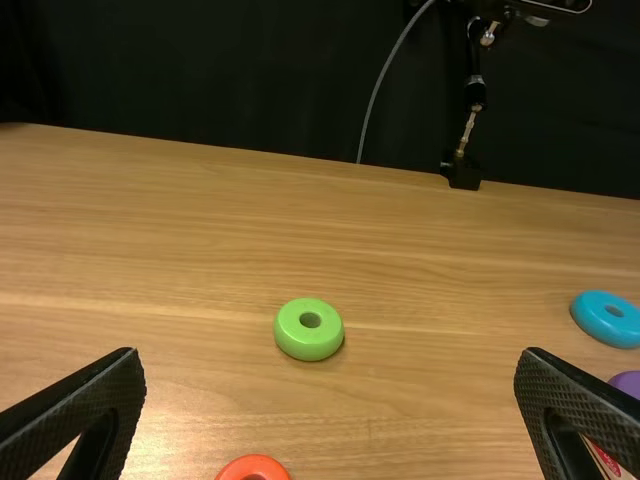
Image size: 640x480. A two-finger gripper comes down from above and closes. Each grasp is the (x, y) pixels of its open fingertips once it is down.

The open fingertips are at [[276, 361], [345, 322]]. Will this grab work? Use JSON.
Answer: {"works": true}

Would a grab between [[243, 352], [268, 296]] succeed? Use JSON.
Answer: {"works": false, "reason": "misses"}

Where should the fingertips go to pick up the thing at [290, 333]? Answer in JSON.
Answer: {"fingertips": [[259, 326], [355, 344]]}

